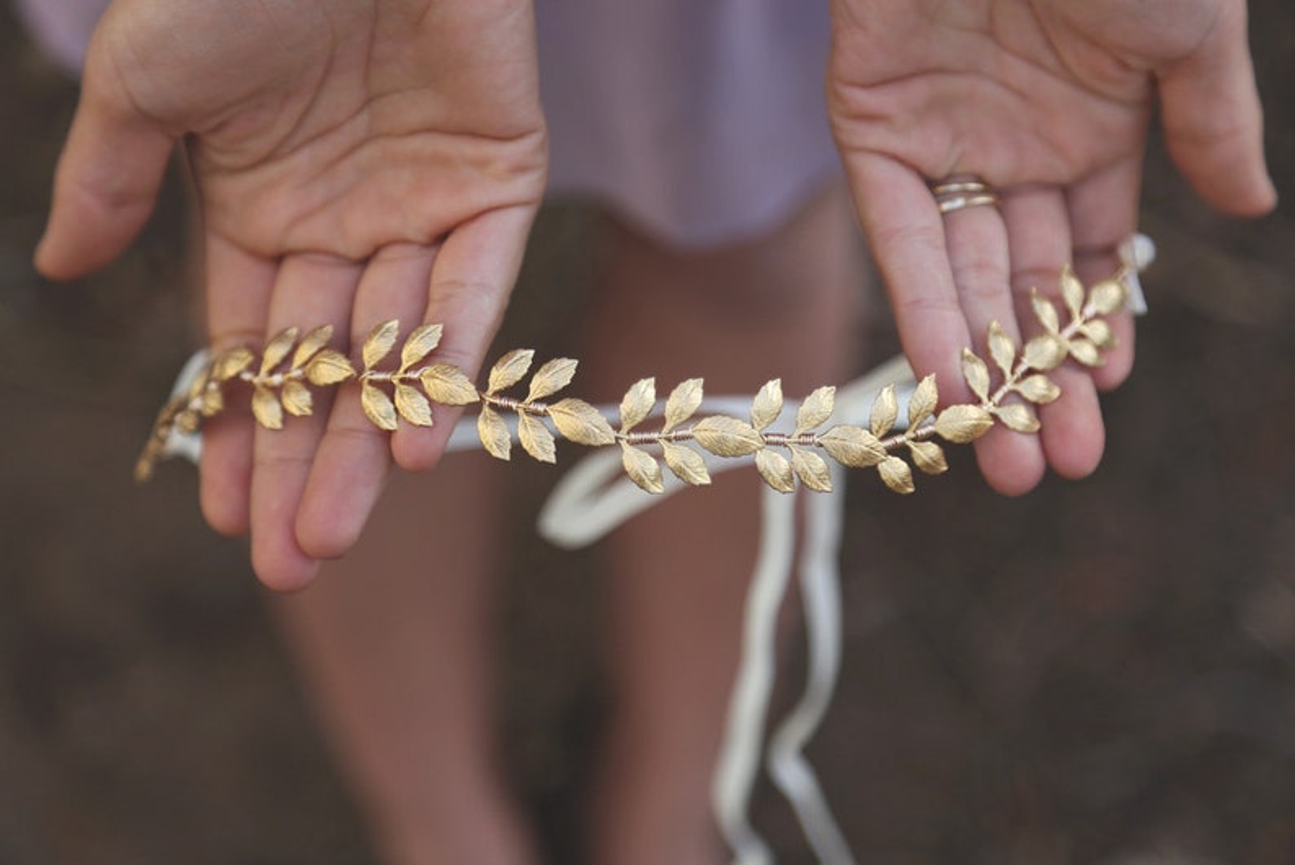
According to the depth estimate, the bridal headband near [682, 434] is 48.7 centimetres from the camera.
